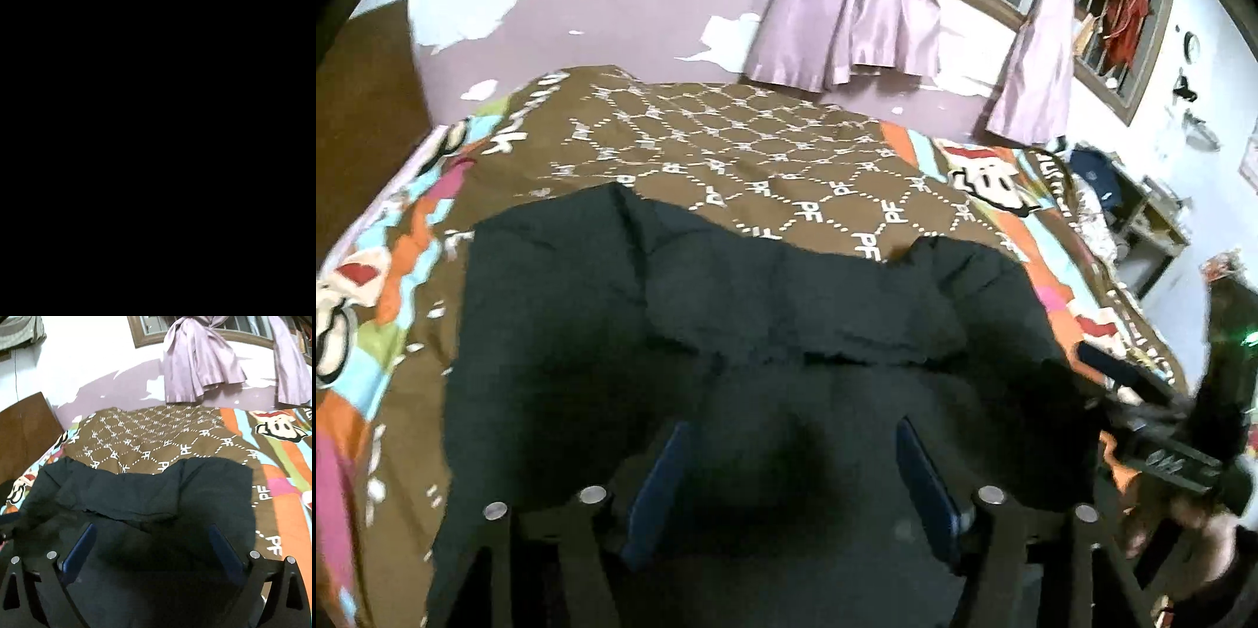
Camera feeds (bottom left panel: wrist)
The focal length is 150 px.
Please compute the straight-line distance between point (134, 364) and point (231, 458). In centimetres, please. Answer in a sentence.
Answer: In the real scene, point (134, 364) and point (231, 458) are separated by 84.2 cm, point to point.
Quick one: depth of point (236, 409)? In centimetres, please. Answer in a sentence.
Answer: The distance from the camera to point (236, 409) is 59.8 cm.
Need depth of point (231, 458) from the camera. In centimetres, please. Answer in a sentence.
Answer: Looking through the camera, point (231, 458) is about 27.7 cm away.
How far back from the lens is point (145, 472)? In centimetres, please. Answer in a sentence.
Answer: The distance between the lens and point (145, 472) is 33.6 cm.
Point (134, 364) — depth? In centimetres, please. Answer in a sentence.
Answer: Seen from the camera, point (134, 364) lies at a depth of 73.5 cm.
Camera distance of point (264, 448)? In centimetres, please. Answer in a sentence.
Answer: Point (264, 448) is at a depth of 41.7 cm.
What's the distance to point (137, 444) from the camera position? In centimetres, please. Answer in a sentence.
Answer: The distance from the camera to point (137, 444) is 45.7 cm.
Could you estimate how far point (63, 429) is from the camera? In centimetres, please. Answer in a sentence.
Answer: The distance from the camera to point (63, 429) is 112.7 cm.
